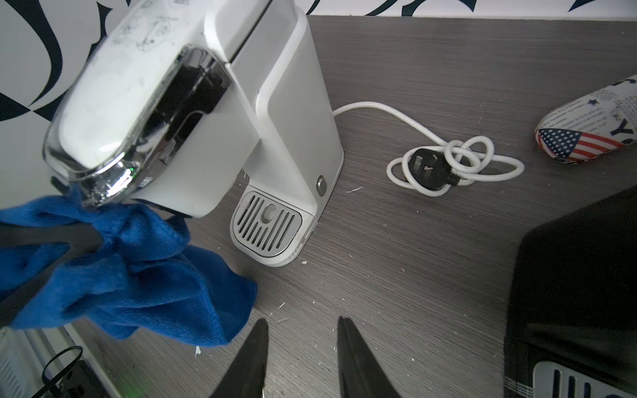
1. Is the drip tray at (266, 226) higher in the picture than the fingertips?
yes
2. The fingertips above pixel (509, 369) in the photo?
yes
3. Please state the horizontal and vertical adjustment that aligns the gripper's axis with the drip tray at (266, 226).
left 5.7 cm, down 7.7 cm
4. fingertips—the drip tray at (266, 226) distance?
approx. 21.8 cm
